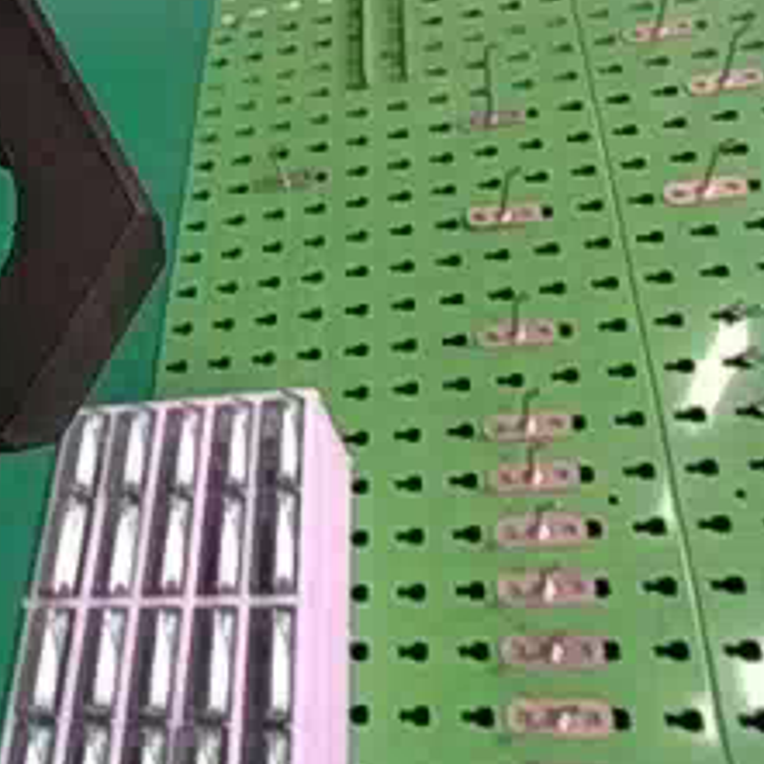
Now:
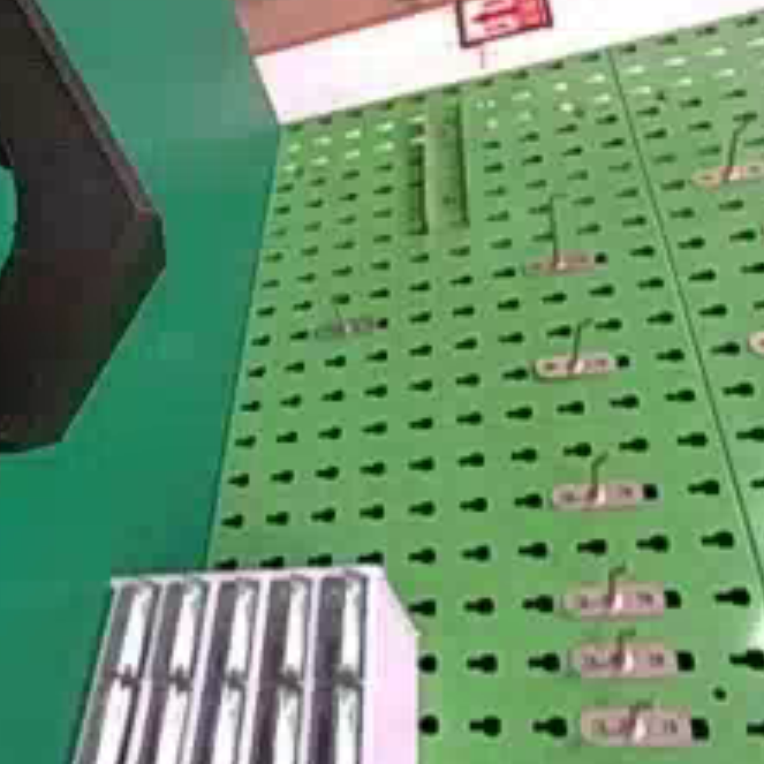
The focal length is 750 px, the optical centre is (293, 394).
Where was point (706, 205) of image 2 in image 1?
[634, 62]
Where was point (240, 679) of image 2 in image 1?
[187, 491]
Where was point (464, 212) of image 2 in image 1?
[403, 67]
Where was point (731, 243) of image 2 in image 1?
[654, 99]
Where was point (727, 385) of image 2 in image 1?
[640, 233]
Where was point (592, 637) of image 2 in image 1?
[507, 458]
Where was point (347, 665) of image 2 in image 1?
[286, 473]
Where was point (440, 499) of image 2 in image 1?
[373, 341]
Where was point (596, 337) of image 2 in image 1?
[523, 188]
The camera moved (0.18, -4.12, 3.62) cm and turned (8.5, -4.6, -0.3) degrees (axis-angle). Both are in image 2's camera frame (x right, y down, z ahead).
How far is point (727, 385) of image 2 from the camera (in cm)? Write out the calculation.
Same point in image 1: (640, 233)
Lens distortion: small
Without the rotation = (640, 233) rotated by (-8.5, 4.6, 0.3) degrees = (708, 344)
Parallax in y = 344 − 385 = -41 px
Pixels from centre = 344 − 394 = -50 px
Depth = (focal length × move down − pixels from centre × move ahead) ÷ parallax = (750 × (-4.12) − (-50) × 3.62) ÷ (-41) = (-3090 − (-181)) ÷ (-41) = -2909 ÷ (-41) = 71.0 cm
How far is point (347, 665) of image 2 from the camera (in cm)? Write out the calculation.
Same point in image 1: (286, 473)
Lens distortion: small
Without the rotation = (286, 473) rotated by (-8.5, 4.6, 0.3) degrees = (346, 589)
Parallax in y = 589 − 665 = -76 px
Pixels from centre = 589 − 394 = 195 px
Depth = (focal length × move down − pixels from centre × move ahead) ÷ parallax = (750 × (-4.12) − 195 × 3.62) ÷ (-76) = (-3090 − 705.9) ÷ (-76) = -3795.9 ÷ (-76) = 49.9 cm
